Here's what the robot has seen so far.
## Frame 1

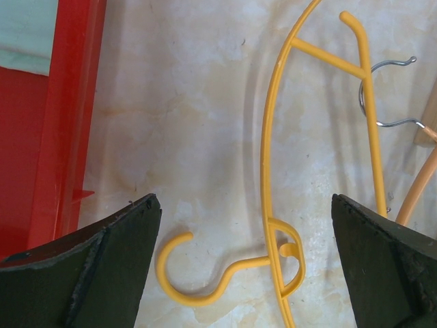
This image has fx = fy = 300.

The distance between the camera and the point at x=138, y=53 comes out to 0.23 m.
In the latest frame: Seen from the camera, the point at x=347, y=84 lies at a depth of 0.23 m.
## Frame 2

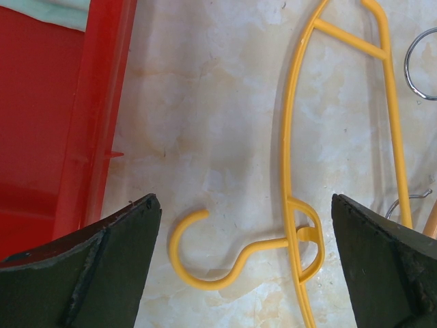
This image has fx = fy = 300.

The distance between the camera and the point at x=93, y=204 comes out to 0.16 m.
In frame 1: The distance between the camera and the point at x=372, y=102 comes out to 0.23 m.
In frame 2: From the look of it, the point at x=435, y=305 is 0.06 m from the camera.
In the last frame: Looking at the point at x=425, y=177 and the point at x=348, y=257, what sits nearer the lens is the point at x=348, y=257.
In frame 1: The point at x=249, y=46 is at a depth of 0.23 m.
